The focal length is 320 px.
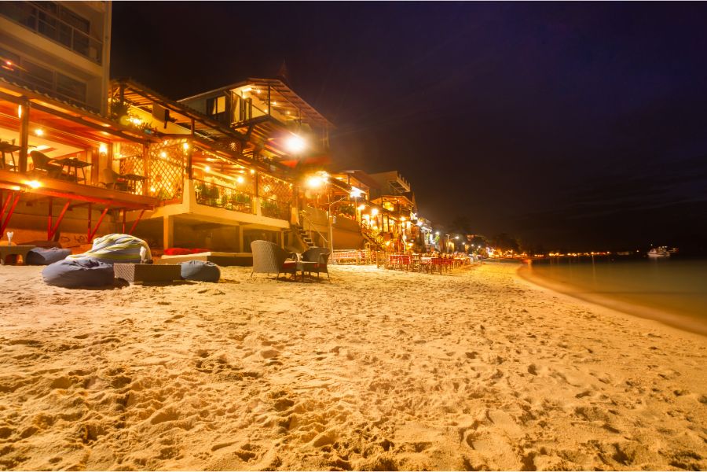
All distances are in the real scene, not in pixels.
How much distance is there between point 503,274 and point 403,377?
2330cm

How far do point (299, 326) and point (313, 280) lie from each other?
5484 millimetres

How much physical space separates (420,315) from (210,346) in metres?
3.56

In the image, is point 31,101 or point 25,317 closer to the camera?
point 25,317

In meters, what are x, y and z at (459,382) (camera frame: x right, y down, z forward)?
(0.98, 1.34, 2.96)

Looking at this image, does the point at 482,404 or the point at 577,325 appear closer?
the point at 482,404

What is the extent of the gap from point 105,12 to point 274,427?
19.8m

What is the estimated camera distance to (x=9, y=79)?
429 inches

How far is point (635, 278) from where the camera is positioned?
23.0 metres

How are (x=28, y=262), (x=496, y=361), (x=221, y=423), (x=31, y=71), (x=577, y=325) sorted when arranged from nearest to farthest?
(x=221, y=423) → (x=496, y=361) → (x=577, y=325) → (x=28, y=262) → (x=31, y=71)

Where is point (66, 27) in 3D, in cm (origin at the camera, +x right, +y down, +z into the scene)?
(-1187, -863, 1338)

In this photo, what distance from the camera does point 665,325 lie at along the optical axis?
6746 millimetres

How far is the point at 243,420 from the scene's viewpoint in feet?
7.16

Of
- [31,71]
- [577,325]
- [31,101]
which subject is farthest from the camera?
[31,71]

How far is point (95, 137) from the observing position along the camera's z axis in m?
12.2

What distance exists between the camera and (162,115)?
14172 mm

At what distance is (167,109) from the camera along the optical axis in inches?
567

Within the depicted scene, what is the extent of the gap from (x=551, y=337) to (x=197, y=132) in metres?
17.3

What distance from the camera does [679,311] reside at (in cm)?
923

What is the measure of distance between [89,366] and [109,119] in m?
12.4

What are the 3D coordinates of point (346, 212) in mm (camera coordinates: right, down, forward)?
(-524, -1880, 25375)

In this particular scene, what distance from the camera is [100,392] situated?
7.48ft

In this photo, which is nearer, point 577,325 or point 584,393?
point 584,393
